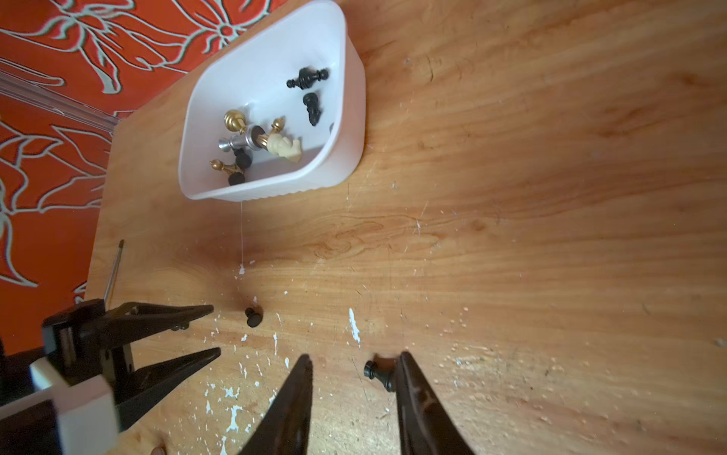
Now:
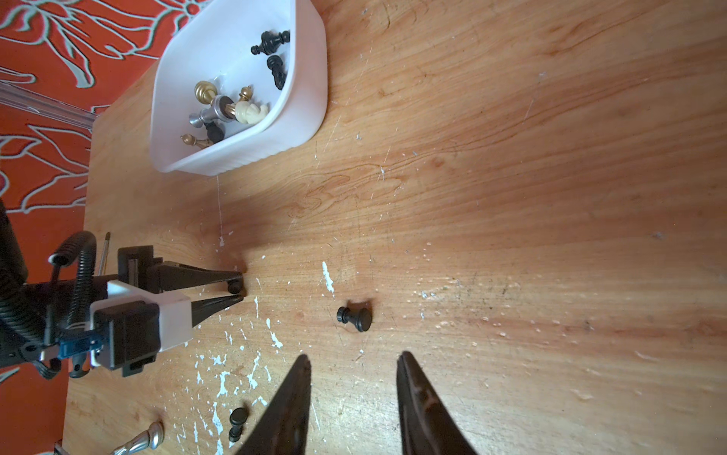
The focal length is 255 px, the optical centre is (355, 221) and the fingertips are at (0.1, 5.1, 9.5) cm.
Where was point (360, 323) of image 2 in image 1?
[390, 383]
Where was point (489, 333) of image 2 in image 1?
[529, 415]
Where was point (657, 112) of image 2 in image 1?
[719, 213]
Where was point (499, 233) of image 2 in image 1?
[543, 311]
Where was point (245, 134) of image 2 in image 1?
[283, 178]
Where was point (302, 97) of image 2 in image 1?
[342, 147]
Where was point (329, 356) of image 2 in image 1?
[351, 409]
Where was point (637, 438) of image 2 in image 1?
out of view
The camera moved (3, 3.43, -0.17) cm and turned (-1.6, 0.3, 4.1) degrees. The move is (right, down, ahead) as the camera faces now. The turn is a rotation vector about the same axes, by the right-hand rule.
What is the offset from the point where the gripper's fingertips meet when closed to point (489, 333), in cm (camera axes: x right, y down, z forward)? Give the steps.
In image 1: (529, 415)
Lens distortion: small, but non-square pixels can throw off triangulation
Depth by eye: about 17.1 cm
Right of the camera: about 9.0 cm
Down from the camera: about 7.0 cm
Offset = (right, down, depth) - fingertips = (9.0, 7.0, 17.1) - (0.1, 5.1, 9.5) = (8.9, 1.9, 7.6) cm
Between the fingers? no
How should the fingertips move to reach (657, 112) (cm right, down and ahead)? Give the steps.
In image 1: (719, 213)
Lens distortion: small, but non-square pixels can throw off triangulation
Depth by eye: about 14.2 cm
Right of the camera: about 16.9 cm
Down from the camera: about -5.7 cm
Offset = (right, down, depth) - fingertips = (16.9, -5.7, 14.2) - (0.1, 5.1, 9.5) = (16.8, -10.8, 4.7) cm
Between the fingers? no
